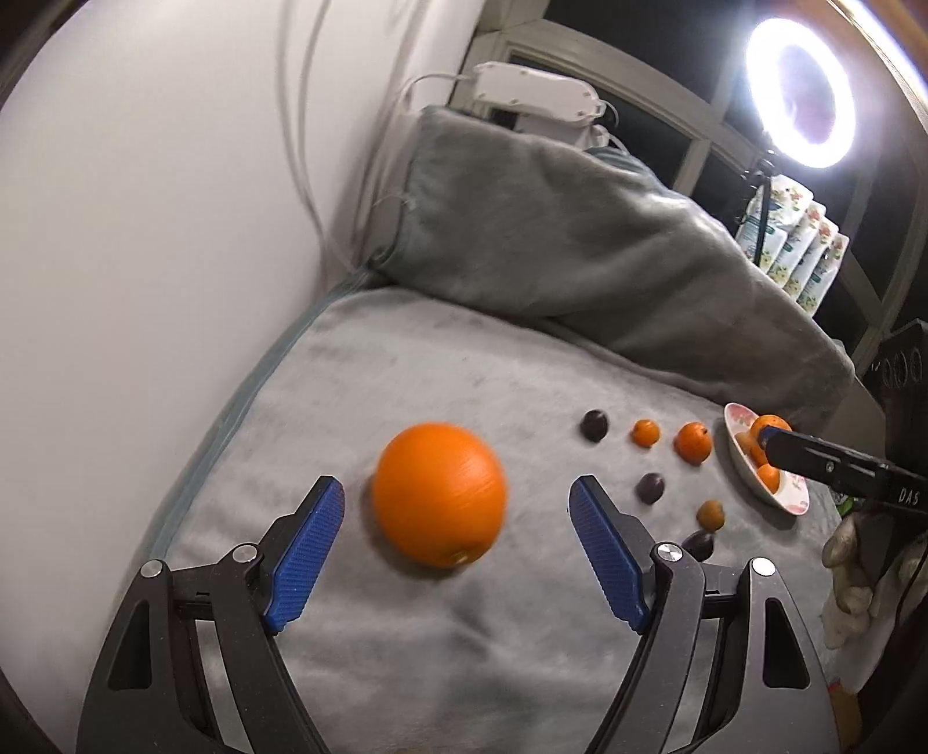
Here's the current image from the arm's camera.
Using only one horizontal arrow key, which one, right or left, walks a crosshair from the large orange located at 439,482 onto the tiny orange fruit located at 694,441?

right

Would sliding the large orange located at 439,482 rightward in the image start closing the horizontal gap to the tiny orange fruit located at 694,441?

yes

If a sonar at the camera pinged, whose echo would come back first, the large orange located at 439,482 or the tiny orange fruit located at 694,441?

the large orange

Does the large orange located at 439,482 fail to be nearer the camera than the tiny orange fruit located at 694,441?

no

